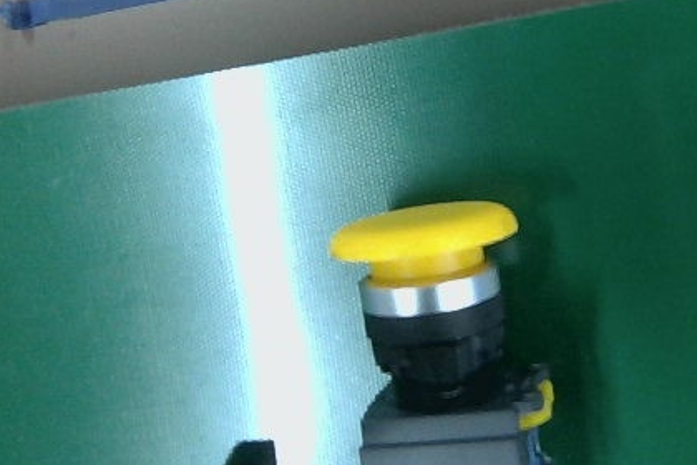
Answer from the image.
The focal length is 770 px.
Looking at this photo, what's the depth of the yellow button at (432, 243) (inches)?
Estimated at 6.1 in.
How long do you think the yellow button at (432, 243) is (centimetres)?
Roughly 3.8 cm.
